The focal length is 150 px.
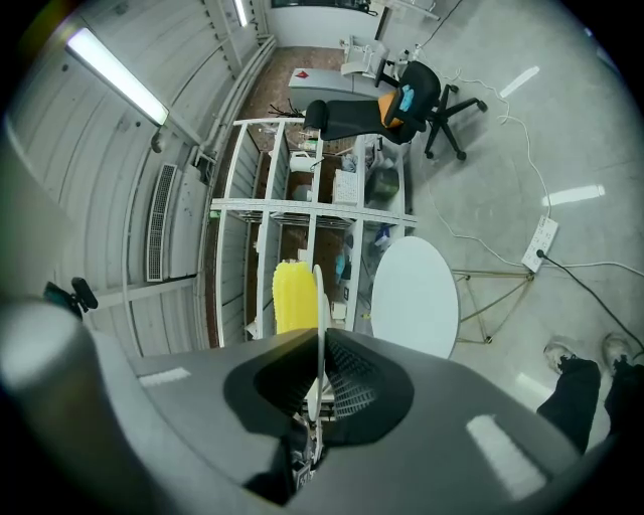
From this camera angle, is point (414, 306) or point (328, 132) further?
point (328, 132)

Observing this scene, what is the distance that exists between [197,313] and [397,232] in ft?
8.655

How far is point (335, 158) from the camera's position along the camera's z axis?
1.848 metres

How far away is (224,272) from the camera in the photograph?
1.346 m

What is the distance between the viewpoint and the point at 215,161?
165.1 centimetres

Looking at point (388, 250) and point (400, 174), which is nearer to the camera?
point (388, 250)

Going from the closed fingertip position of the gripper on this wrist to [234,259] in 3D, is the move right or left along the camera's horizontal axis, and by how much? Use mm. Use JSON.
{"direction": "left", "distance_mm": 971}

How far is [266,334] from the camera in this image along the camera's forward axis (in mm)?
1378

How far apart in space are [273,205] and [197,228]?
1255 millimetres

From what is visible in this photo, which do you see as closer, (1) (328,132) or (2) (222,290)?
(1) (328,132)

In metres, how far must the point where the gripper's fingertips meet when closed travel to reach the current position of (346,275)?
1.282

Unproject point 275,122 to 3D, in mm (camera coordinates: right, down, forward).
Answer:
(-497, -1351, 1242)

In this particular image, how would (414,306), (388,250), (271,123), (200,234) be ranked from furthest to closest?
(200,234), (271,123), (388,250), (414,306)

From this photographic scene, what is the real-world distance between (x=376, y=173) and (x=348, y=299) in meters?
1.219

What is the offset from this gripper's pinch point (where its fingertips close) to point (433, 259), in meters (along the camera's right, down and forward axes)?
(0.283, -0.039, 0.230)

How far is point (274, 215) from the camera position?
1447 mm

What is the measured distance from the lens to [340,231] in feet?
6.201

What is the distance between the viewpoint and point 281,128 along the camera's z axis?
123.9 cm

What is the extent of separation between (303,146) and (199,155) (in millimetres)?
1321

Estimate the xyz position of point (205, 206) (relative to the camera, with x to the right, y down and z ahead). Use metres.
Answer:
(-1.556, -0.620, 1.678)

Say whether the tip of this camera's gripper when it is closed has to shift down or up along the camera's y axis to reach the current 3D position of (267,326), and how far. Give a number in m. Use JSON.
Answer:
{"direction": "down", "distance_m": 0.699}

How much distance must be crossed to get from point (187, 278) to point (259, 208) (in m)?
1.418

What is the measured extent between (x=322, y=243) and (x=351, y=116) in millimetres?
1354

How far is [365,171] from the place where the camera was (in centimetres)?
156.2

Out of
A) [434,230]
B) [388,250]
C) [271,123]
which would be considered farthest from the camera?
[271,123]

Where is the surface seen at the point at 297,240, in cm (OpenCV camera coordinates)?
(-32.7, -15.8, 187.8)

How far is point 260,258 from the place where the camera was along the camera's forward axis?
123.1 cm
